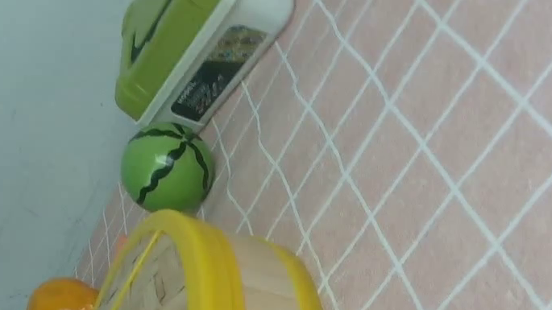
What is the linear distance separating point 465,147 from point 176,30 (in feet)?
0.941

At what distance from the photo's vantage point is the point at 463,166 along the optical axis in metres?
0.348

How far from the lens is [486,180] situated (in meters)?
0.334

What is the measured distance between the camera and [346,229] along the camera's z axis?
0.414 meters

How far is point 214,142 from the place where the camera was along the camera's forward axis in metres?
0.621

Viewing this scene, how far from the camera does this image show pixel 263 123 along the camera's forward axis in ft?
1.783

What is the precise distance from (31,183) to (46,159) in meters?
0.036

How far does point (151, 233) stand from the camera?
456mm

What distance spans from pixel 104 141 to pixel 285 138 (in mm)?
380

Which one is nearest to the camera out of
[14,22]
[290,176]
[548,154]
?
[548,154]

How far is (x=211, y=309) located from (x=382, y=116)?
142mm

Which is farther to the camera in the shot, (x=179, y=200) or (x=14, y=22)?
(x=14, y=22)

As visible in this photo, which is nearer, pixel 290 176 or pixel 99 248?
pixel 290 176

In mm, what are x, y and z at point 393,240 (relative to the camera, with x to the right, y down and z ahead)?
(59, 44, 377)

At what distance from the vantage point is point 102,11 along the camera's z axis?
76.3cm

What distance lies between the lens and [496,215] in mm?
322

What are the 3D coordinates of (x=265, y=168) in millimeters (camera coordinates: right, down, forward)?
(-7, 10, 521)

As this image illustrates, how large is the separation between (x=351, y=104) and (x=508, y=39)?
0.118 meters

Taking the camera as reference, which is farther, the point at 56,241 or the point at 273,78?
the point at 56,241

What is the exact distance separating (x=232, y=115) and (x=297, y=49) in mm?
98

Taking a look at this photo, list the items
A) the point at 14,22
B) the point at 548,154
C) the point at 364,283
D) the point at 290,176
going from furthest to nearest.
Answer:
the point at 14,22 > the point at 290,176 > the point at 364,283 > the point at 548,154

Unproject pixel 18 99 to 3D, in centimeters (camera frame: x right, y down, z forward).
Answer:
(-27.8, -6.1, 77.5)

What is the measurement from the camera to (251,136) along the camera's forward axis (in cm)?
55.8
